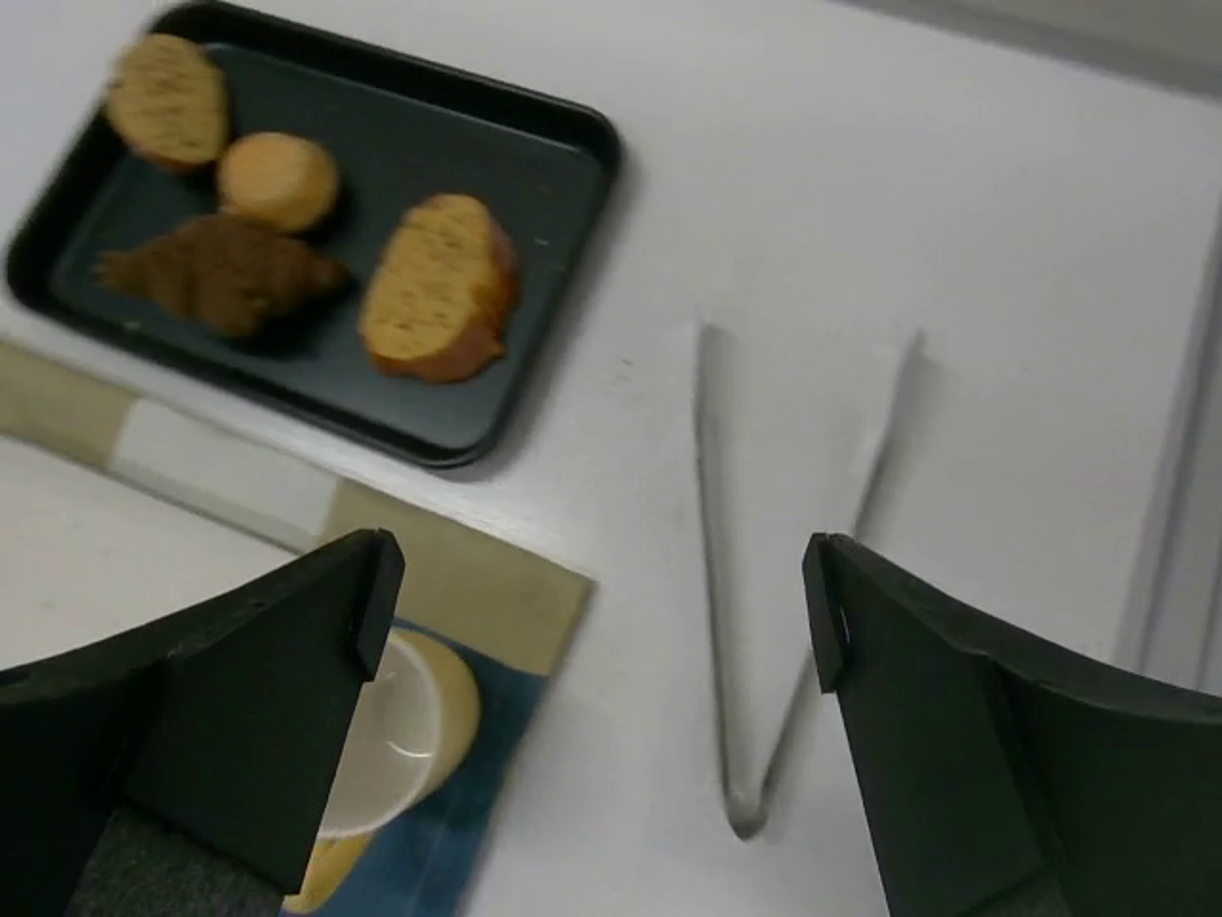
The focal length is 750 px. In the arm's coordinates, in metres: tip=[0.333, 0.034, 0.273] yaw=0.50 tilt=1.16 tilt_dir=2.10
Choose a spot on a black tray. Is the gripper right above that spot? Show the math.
Black tray: pixel (422, 136)
Where the gripper would land: (650, 626)
Gap right in the picture: about -0.146 m
Gap up in the picture: about 0.309 m
Picture right, in the arm's axes = (cos(yaw), sin(yaw)) = (cos(0.50), sin(0.50)) = (0.878, 0.479)
Picture up, in the arm's axes = (-sin(yaw), cos(yaw)) = (-0.479, 0.878)
Move = gap right * picture right + gap up * picture up = -0.146 * (0.878, 0.479) + 0.309 * (-0.479, 0.878) = (-0.276, 0.201) m
New position = tip + move = (0.333, 0.034) + (-0.276, 0.201) = (0.057, 0.235) m
Distance to move = sqrt((-0.276)^2 + 0.201^2) = 0.341 m
Lined up (within 0.02 m)? 0.341 >= 0.02, so no
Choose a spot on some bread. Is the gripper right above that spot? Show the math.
Bread: pixel (222, 274)
Where the gripper would land: (650, 626)
Gap right in the picture: about -0.232 m
Gap up in the picture: about 0.185 m
Picture right, in the arm's axes = (cos(yaw), sin(yaw)) = (cos(0.50), sin(0.50)) = (0.878, 0.479)
Picture up, in the arm's axes = (-sin(yaw), cos(yaw)) = (-0.479, 0.878)
Move = gap right * picture right + gap up * picture up = -0.232 * (0.878, 0.479) + 0.185 * (-0.479, 0.878) = (-0.292, 0.051) m
New position = tip + move = (0.333, 0.034) + (-0.292, 0.051) = (0.041, 0.085) m
Distance to move = sqrt((-0.292)^2 + 0.051^2) = 0.296 m
Lined up (within 0.02 m)? 0.296 >= 0.02, so no
